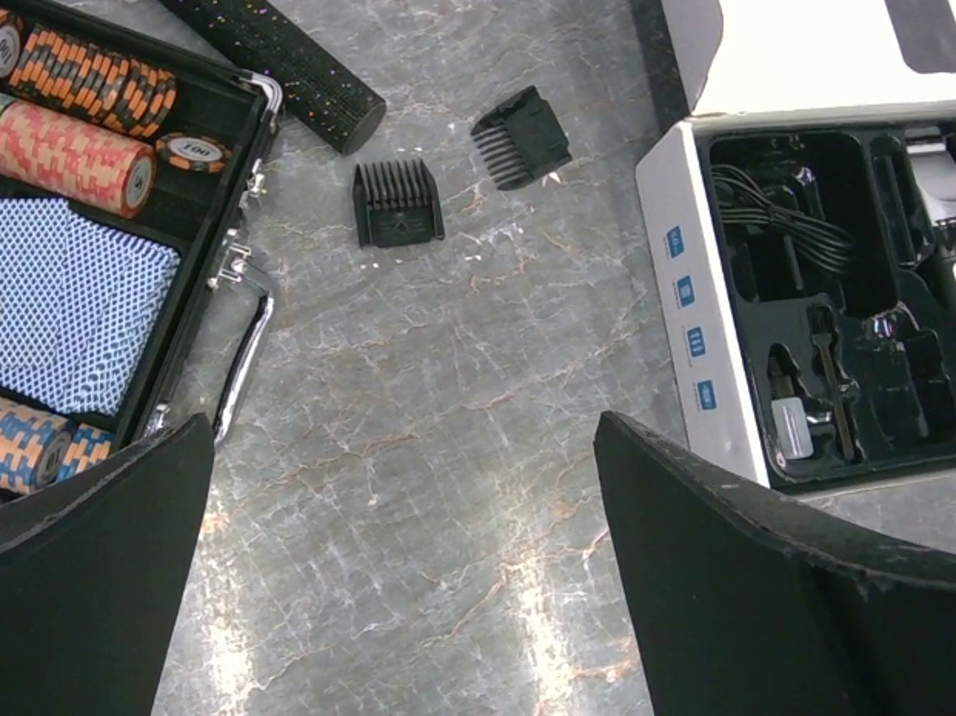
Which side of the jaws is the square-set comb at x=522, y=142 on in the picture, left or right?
Right.
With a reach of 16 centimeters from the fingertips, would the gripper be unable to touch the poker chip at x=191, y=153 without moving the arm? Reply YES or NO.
YES.
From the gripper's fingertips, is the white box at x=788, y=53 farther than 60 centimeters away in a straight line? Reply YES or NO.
NO.
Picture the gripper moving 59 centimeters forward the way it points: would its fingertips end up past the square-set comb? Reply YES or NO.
YES.
